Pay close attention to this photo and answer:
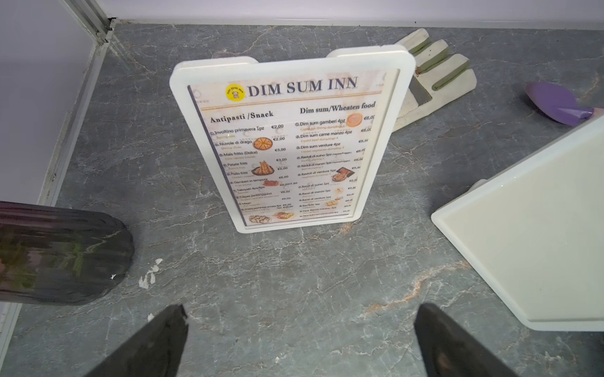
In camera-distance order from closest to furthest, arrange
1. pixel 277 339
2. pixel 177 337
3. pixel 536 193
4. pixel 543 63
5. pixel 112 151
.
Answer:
pixel 177 337 < pixel 536 193 < pixel 277 339 < pixel 112 151 < pixel 543 63

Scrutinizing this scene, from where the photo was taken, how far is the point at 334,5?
0.46 meters

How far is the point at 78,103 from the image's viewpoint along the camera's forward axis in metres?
0.39

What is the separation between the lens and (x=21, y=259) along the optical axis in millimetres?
216

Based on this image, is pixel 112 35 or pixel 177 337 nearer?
pixel 177 337

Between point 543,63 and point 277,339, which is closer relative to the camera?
point 277,339

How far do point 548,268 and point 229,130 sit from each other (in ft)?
1.16

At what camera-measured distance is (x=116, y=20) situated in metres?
0.45

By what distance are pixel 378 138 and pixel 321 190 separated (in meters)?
0.08

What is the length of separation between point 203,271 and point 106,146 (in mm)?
244

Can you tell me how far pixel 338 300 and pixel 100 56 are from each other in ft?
1.83

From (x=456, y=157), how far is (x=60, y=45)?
68.8 cm

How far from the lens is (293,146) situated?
21.2 centimetres

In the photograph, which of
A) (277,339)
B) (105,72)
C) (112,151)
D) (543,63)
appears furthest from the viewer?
(543,63)

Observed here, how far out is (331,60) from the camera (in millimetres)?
158

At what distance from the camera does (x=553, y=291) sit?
0.27 meters

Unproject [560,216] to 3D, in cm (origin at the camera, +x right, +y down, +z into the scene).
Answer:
(24.9, 2.5, 23.8)

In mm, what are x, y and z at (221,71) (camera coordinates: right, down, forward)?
(-53, -72, 154)

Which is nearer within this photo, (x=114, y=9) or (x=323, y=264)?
(x=323, y=264)

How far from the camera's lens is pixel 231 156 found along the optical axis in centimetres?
21.2

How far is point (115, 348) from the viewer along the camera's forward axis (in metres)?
0.28

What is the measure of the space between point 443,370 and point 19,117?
55.8 cm

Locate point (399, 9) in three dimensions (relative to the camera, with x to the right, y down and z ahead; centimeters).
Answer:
(19.1, -32.8, 46.6)
